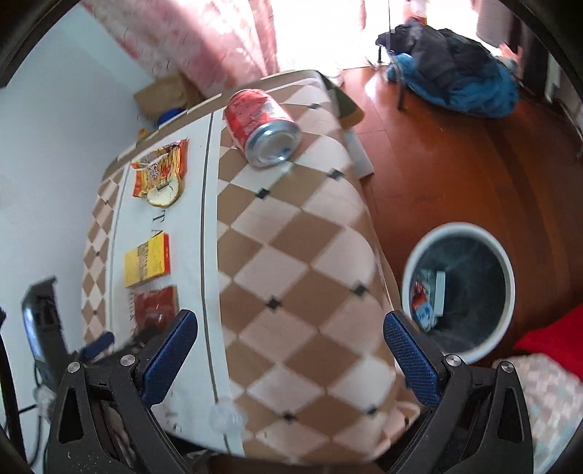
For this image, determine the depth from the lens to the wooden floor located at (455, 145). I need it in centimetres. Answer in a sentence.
The wooden floor located at (455, 145) appears at a camera distance of 61 cm.
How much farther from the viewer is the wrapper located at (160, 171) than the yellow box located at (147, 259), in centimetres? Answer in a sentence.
Relative to the yellow box located at (147, 259), the wrapper located at (160, 171) is further back by 5 cm.
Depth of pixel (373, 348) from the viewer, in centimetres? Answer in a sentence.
In camera coordinates, pixel (373, 348) has a depth of 18 cm.
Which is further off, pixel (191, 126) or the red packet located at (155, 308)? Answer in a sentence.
Between pixel (191, 126) and the red packet located at (155, 308), the more distant from the lens is pixel (191, 126).
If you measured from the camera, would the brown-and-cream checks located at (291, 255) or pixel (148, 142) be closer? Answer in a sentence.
Of the two, the brown-and-cream checks located at (291, 255) and pixel (148, 142), the one nearest the camera is the brown-and-cream checks located at (291, 255).
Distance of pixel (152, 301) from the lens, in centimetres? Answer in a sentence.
The distance from the camera to pixel (152, 301) is 24 cm.
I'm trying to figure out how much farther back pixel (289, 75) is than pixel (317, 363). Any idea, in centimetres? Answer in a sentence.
The depth of pixel (289, 75) minus the depth of pixel (317, 363) comes out to 11 cm.
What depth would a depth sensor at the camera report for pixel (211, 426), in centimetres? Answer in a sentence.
The camera is separated from pixel (211, 426) by 20 cm.
